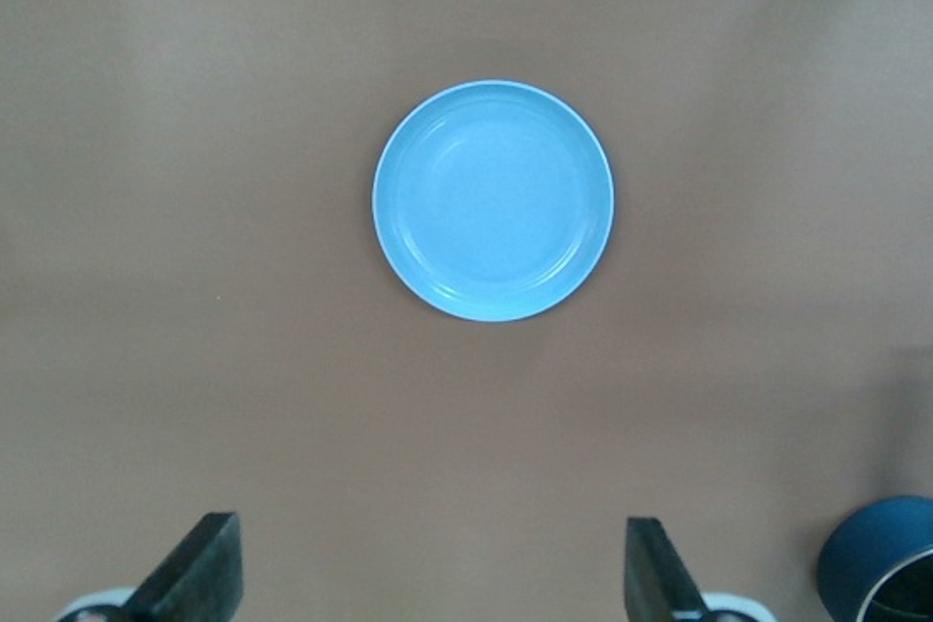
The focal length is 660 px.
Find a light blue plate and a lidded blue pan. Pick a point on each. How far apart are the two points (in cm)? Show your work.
Light blue plate: at (494, 200), depth ≈ 56.0 cm
Lidded blue pan: at (916, 582), depth ≈ 55.5 cm
Offset in the image plane ≈ 48.8 cm
Depth offset = 56.0 − 55.5 = 0.5 cm
Total distance = √(offset in the image plane² + depth offset²) = √(48.8² + 0.5²) = 48.8 cm
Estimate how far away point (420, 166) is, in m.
0.553
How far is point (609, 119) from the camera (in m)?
0.545
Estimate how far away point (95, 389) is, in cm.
61.5
